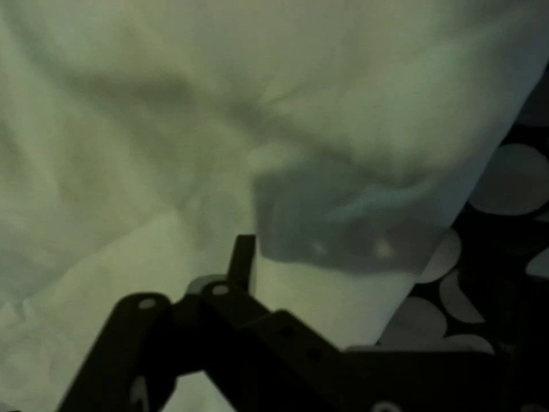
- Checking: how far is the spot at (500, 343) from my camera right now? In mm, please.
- Depth: 183 millimeters.
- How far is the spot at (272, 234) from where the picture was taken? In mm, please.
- It's roughly 164 millimeters from the lens.
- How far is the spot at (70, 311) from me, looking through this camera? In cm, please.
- Looks like 21.3 centimeters.
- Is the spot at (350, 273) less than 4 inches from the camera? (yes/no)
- no
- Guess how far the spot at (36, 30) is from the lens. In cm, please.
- I'd estimate 14.6 centimeters.
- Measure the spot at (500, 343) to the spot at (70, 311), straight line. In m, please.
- The distance is about 0.205 meters.
